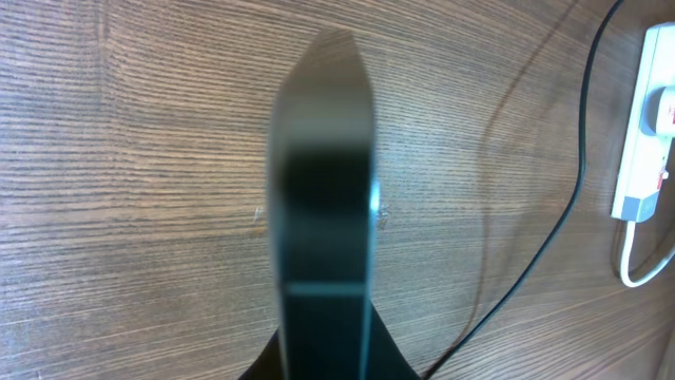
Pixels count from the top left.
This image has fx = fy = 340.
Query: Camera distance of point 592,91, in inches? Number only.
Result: 12
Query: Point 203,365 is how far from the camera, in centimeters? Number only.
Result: 18
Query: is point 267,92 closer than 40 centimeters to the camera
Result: Yes.
